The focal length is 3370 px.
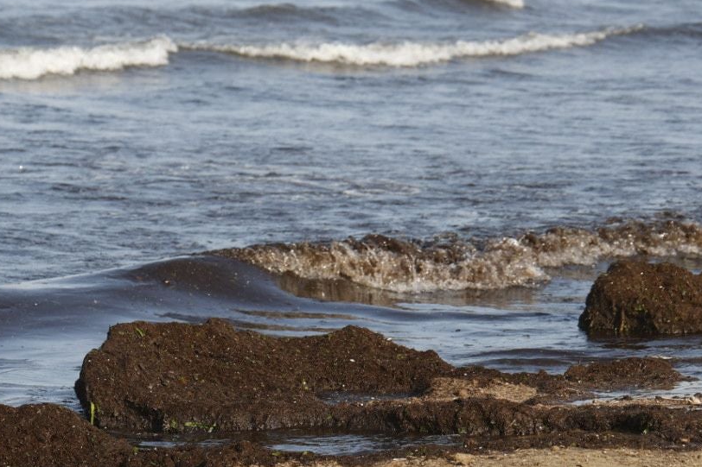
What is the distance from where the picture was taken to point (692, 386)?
43.2 ft

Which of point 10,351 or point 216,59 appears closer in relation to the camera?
point 10,351

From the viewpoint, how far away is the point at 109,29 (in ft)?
129

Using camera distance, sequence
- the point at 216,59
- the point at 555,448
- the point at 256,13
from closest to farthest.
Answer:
1. the point at 555,448
2. the point at 216,59
3. the point at 256,13

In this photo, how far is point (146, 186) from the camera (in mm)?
22178

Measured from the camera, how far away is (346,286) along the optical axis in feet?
58.5

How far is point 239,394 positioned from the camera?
12.5 metres

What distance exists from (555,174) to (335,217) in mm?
3273

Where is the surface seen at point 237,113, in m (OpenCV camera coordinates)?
(-0.97, -1.03, 28.72)

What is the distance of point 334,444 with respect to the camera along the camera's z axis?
38.3ft

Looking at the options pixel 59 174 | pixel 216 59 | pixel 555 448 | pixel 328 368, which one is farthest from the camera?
pixel 216 59

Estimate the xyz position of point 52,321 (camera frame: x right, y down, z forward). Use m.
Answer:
(-1.38, 0.41, 15.59)

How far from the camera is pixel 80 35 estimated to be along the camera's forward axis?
3840cm

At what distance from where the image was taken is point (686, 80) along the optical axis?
3410cm

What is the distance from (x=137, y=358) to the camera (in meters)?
12.5

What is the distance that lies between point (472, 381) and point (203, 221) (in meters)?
7.60

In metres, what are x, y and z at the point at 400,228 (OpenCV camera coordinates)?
(0.30, -0.03, 20.05)

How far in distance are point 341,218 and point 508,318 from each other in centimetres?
396

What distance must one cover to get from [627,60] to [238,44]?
4330 mm

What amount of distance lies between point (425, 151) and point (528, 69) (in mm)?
10487

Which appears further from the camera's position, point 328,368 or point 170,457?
point 328,368

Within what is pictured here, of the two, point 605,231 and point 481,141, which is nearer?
point 605,231

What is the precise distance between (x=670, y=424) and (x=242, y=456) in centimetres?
150
